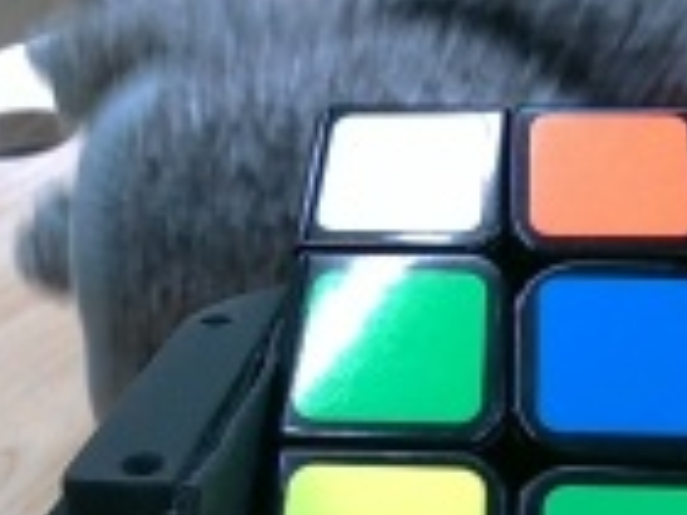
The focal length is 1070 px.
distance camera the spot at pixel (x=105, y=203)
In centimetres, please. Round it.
~13 centimetres.
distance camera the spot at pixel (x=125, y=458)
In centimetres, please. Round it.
~7 centimetres.
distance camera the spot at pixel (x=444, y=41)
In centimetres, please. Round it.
~14 centimetres.
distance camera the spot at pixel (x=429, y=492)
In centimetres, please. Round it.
~8 centimetres.
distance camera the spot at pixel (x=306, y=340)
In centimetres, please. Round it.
~9 centimetres.
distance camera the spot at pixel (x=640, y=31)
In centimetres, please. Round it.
~13 centimetres.
